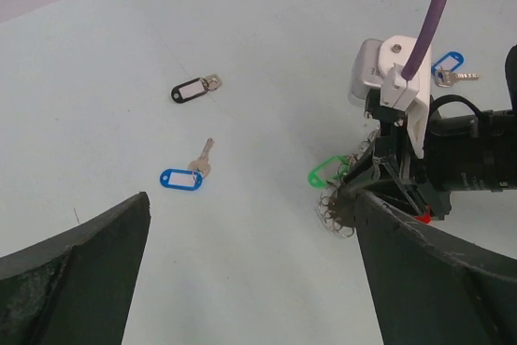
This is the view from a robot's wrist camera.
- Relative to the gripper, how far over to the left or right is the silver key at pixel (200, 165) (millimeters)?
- left by 58 mm
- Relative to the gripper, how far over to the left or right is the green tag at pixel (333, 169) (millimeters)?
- right by 88 mm
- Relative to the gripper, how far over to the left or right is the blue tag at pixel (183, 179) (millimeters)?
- left by 76 mm
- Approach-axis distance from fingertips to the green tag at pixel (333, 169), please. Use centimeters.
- 16.2 cm
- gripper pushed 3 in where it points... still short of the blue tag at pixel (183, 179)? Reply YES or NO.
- YES
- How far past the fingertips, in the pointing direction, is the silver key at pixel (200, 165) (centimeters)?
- 17.5 cm
